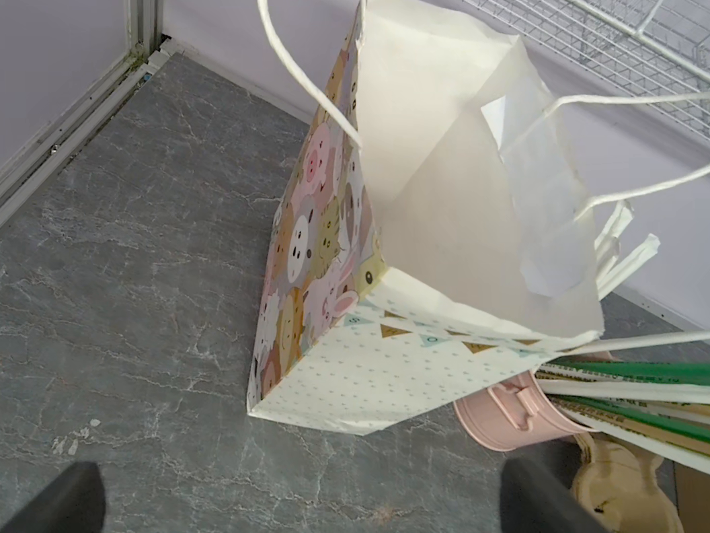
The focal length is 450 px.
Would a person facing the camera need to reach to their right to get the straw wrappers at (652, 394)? No
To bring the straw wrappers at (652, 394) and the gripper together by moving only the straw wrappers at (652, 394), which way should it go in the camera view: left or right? Left
